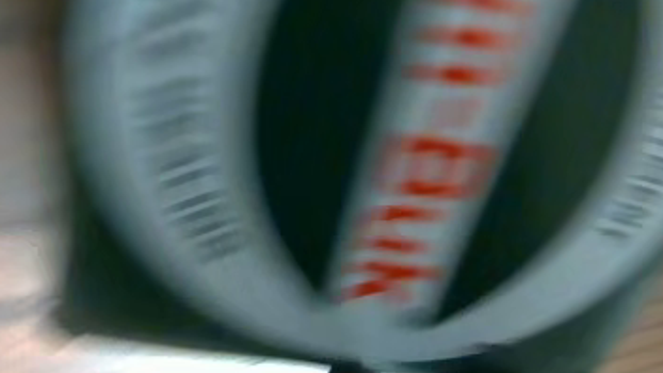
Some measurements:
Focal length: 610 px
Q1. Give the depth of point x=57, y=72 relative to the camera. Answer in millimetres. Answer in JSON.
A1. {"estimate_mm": 75}

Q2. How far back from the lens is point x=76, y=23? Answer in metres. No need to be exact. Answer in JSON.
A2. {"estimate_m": 0.07}

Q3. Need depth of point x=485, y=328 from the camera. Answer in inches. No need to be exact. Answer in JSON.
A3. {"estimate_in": 3}

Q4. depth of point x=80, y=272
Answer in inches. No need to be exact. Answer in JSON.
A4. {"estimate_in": 3}

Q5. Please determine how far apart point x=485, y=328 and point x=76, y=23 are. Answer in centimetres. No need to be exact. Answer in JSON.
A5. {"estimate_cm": 6}

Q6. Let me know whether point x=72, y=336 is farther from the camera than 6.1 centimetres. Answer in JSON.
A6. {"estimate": true}

